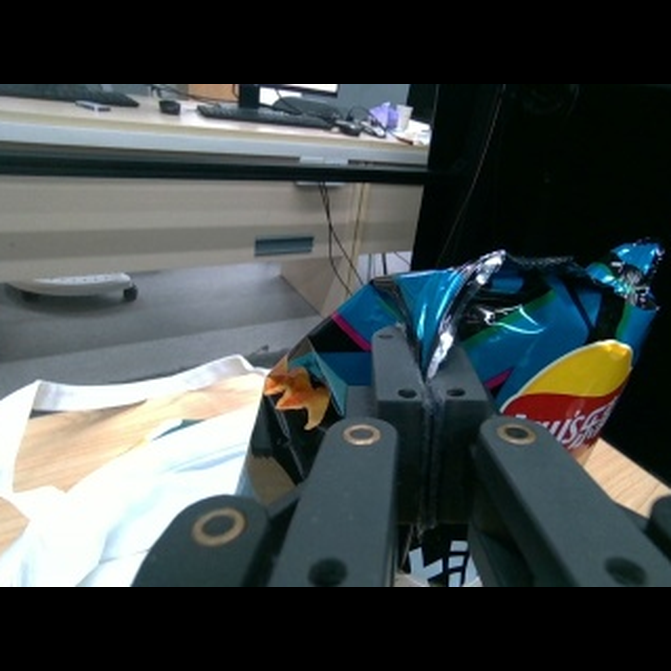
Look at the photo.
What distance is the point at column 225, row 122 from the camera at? 54.9 inches
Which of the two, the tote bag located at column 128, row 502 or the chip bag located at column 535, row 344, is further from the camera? The tote bag
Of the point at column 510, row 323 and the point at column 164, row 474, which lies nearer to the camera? The point at column 510, row 323
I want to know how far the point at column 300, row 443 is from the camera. 5.9 inches
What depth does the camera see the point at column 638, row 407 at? 46.0 inches
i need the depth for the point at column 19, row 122 41.1 inches
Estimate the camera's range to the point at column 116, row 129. 44.6 inches
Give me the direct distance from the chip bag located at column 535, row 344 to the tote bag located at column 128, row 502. 11.9 inches
